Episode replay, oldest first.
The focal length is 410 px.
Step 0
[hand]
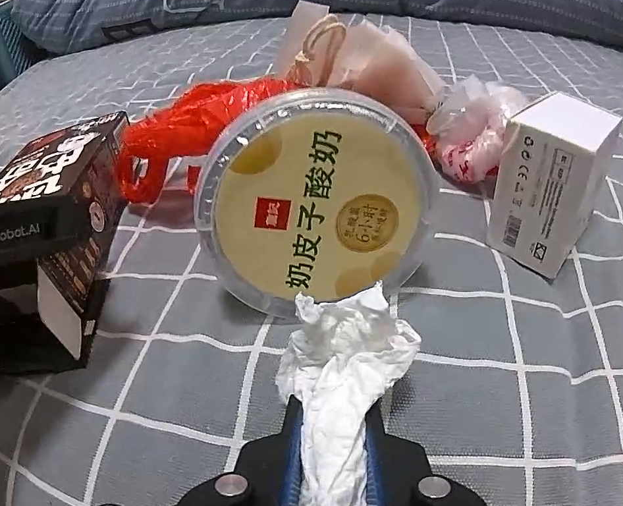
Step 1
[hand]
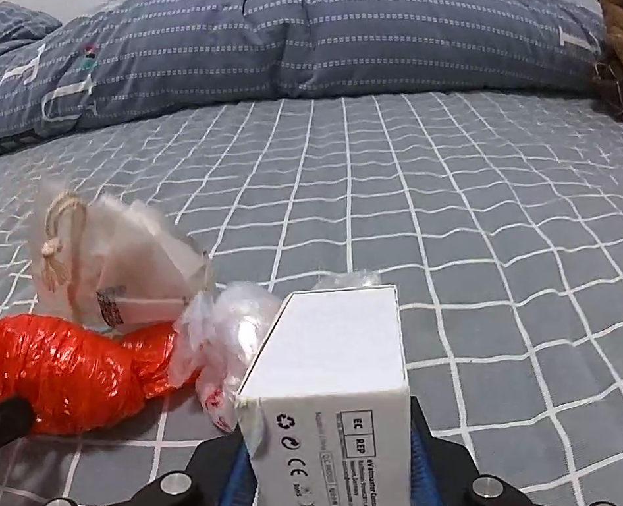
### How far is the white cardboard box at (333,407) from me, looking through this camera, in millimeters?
86 millimetres

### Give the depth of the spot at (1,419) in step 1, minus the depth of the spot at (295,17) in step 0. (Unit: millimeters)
-64 millimetres

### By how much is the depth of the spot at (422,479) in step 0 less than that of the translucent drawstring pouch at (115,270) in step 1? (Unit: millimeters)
89 millimetres

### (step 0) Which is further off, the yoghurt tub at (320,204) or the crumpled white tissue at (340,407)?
the yoghurt tub

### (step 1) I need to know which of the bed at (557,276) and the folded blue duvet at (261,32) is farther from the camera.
the folded blue duvet

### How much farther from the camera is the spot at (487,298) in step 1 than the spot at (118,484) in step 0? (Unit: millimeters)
117 millimetres

